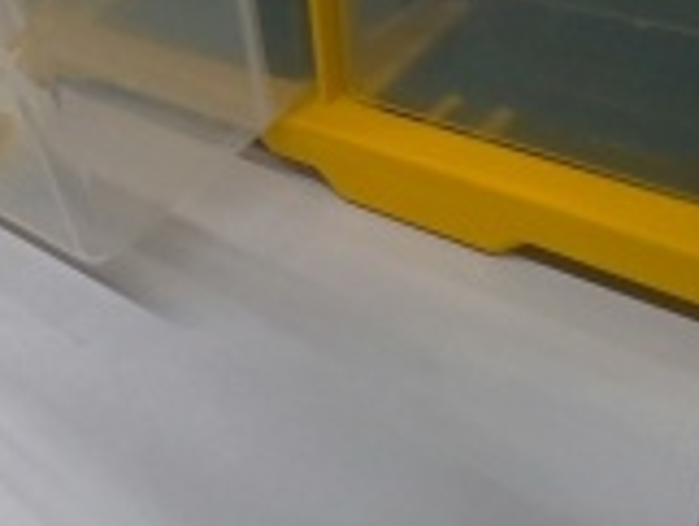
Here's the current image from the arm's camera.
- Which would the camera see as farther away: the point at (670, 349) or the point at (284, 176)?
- The point at (284, 176)
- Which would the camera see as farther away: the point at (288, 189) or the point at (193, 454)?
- The point at (288, 189)
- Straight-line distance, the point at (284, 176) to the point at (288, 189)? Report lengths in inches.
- ~0.3 inches
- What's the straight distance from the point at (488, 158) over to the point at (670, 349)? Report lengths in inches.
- ~2.5 inches
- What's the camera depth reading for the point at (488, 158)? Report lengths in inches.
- ~10.1 inches
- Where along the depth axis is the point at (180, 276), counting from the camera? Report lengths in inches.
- ~10.5 inches
